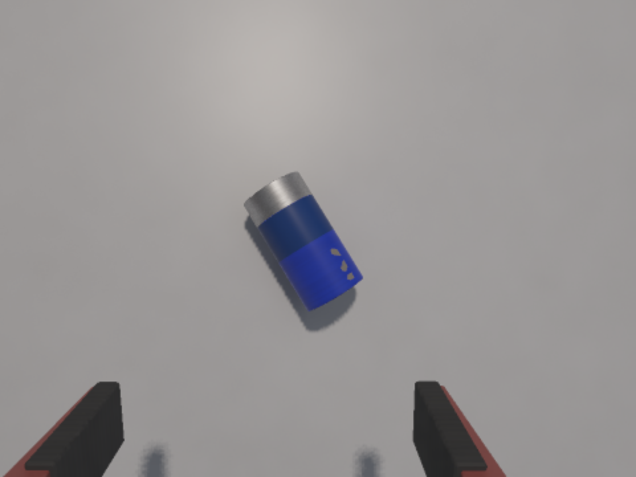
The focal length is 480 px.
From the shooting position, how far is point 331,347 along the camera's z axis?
20.4 cm

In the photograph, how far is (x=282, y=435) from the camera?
19.9cm

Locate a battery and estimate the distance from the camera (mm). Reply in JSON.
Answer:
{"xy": [302, 240], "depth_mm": 181}

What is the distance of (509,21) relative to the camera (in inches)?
8.98

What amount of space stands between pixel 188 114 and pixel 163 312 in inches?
3.35

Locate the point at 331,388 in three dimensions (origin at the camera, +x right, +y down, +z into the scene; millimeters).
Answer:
(6, 63, 203)

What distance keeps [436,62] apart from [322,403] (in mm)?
158

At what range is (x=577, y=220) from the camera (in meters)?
0.222

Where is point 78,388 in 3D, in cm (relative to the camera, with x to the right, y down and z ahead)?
(-9.7, 6.1, 19.1)

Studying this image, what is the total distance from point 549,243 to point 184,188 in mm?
161

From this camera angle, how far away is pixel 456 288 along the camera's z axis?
0.699 ft

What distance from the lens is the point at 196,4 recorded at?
0.213 meters

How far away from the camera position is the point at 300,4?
218 millimetres

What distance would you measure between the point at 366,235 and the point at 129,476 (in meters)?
0.138

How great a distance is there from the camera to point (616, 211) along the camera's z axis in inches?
8.84
